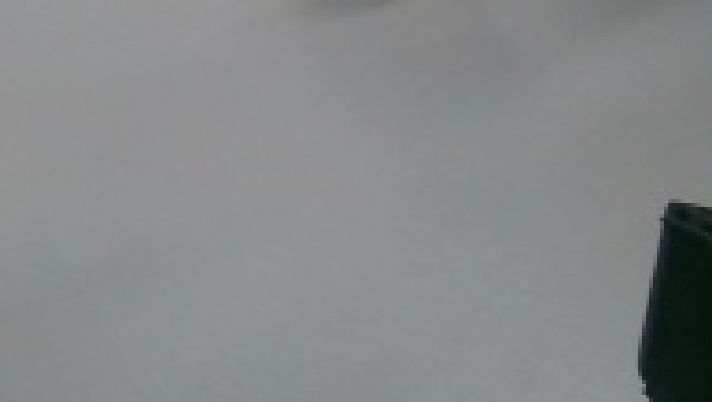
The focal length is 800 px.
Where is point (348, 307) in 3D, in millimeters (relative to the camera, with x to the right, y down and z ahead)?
(-3, 27, 207)

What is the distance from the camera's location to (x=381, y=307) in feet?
0.689

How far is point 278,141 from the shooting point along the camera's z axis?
0.252 metres

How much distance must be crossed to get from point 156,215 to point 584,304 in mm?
116

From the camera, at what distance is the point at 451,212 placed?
244 millimetres

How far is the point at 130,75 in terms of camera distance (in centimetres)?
26.3

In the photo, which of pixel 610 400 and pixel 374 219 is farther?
pixel 374 219

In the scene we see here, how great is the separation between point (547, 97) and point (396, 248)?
0.346ft

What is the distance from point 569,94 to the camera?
1.004 feet

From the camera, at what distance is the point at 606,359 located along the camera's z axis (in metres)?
0.214

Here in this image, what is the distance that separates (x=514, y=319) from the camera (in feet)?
0.713

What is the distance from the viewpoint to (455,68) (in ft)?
0.999

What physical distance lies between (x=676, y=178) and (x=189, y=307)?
0.167m

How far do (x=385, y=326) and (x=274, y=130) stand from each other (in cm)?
8.0

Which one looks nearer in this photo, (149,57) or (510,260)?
(510,260)

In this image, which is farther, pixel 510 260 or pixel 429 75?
pixel 429 75

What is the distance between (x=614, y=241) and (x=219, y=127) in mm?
121

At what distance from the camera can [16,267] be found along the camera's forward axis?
191mm

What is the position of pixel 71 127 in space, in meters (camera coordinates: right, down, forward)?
(-0.087, -0.023, 0.236)

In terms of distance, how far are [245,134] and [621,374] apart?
12.3 centimetres

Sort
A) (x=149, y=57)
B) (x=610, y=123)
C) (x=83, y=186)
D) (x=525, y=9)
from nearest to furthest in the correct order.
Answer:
1. (x=83, y=186)
2. (x=149, y=57)
3. (x=610, y=123)
4. (x=525, y=9)

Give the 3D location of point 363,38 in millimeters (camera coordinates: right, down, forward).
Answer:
(2, -62, 309)

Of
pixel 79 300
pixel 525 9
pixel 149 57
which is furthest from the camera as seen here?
pixel 525 9
